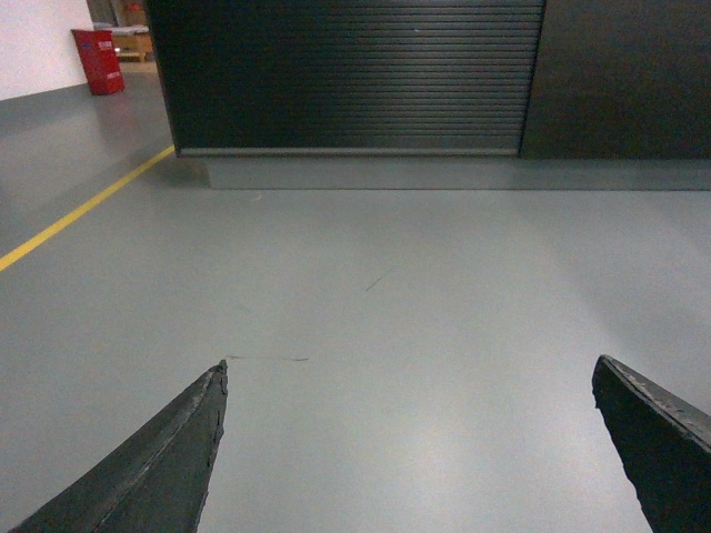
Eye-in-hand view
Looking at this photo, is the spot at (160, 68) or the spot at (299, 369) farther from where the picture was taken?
the spot at (160, 68)

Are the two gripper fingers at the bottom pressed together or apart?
Spread apart

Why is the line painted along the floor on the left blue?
The line on the floor at the left is actually yellow, not blue.

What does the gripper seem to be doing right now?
It isn't holding anything between its fingers, and no particular task is clear from the view of the bare grey floor and the dark slatted unit ahead.

